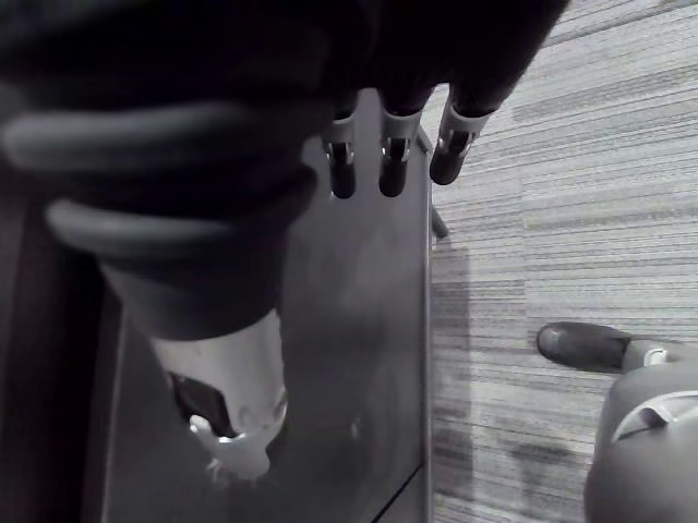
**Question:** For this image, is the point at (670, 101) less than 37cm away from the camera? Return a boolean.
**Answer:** false

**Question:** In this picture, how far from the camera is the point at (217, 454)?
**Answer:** Roughly 9cm.

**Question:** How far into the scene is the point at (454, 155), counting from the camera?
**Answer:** It's roughly 14cm from the lens.

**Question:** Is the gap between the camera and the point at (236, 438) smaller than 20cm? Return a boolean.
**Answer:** true

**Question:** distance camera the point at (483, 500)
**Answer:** I'd say 55cm.

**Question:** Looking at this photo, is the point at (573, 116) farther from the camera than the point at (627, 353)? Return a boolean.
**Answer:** true

